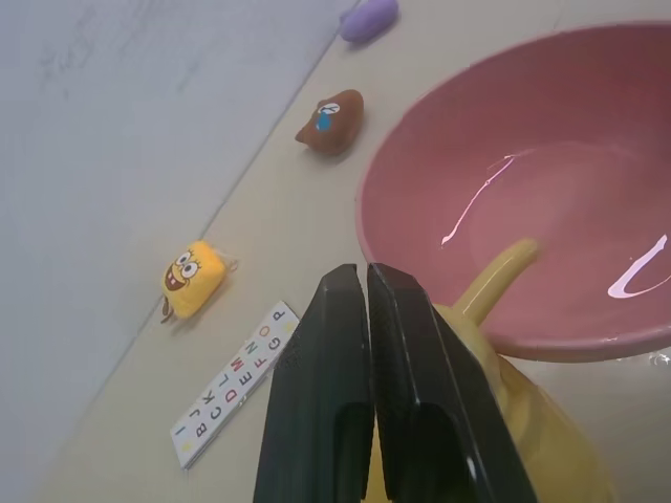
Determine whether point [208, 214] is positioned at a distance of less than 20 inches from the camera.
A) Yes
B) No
B)
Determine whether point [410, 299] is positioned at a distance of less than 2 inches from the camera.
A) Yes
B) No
B)
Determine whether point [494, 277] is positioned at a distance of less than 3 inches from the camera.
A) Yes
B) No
B)
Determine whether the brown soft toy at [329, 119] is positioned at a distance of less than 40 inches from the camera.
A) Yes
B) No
A)
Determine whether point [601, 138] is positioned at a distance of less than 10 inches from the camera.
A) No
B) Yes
B)
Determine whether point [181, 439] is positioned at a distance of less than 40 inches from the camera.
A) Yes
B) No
A)
